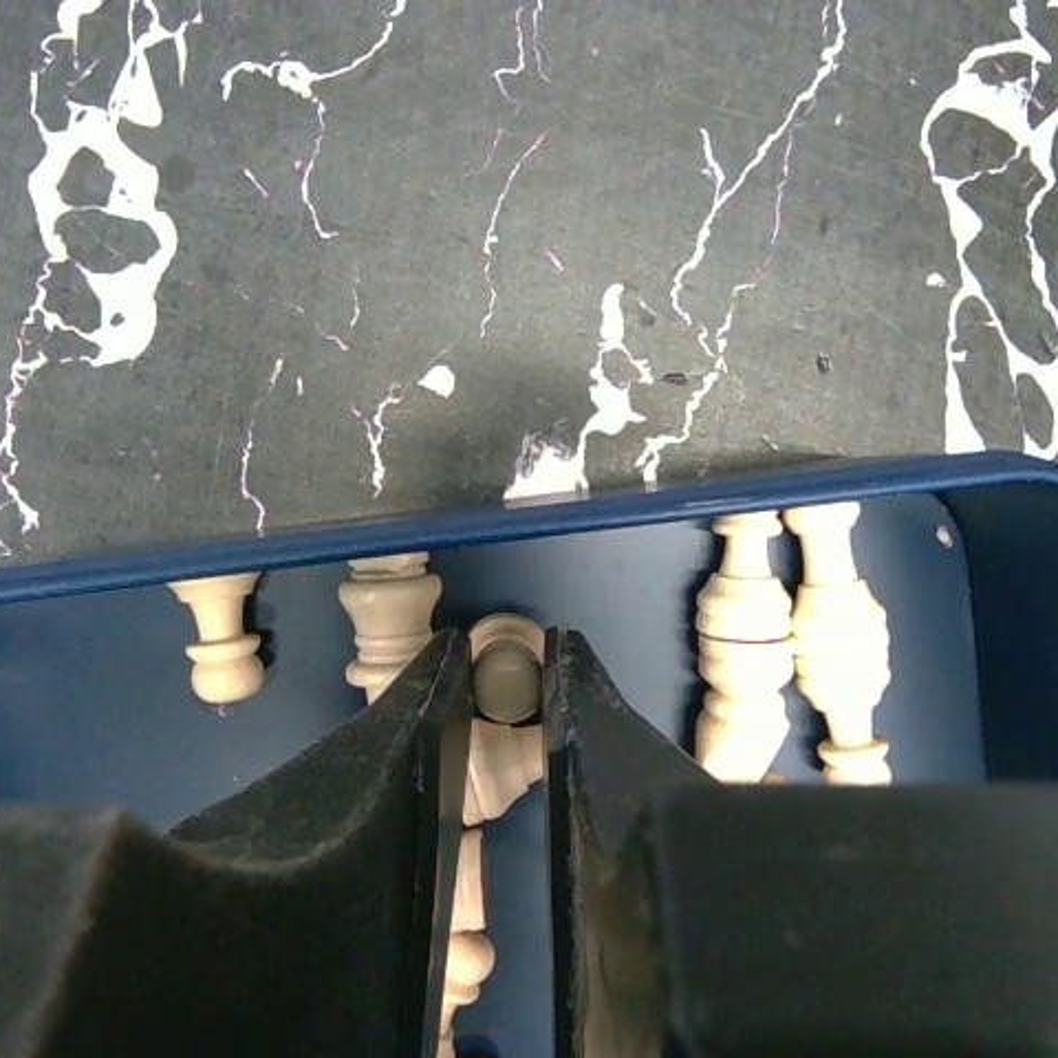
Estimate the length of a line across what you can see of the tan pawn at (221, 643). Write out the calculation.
Actual span: about 1.1 cm
Edges: (187, 648), (259, 639)
Apparent span = sqrt((259 - 187)^2 + (648 - 639)^2) = 73 px
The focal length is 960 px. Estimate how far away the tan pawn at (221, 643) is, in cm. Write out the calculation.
Depth = focal length * actual span / apparent span = 960 * 1.1 / 73 = 14.5 cm
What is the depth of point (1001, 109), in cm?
17.3
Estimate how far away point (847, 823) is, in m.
0.03
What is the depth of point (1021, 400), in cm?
17.6
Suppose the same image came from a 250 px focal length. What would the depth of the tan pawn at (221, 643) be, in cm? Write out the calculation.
Depth = focal length * actual span / apparent span = 250 * 1.1 / 73 = 3.8 cm
